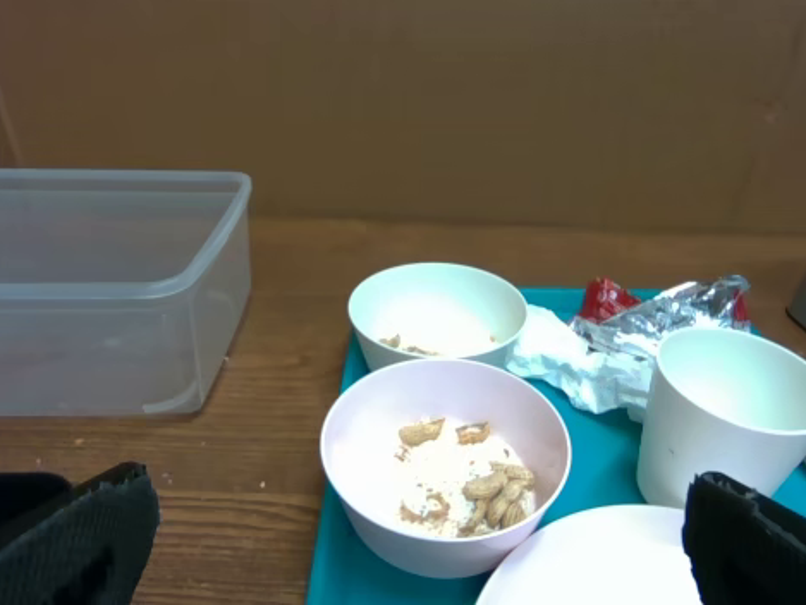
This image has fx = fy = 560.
In this shot, which object is farther from the gripper's fingertips, the bowl near [427, 389] or the teal tray near [354, 578]?
Answer: the bowl
Do your fingertips sit right of the plate near [605, 556]?
Answer: no
Vertically in the frame, which direction is the bowl near [427, 389] from the plate near [605, 556]: down or up?
Answer: up
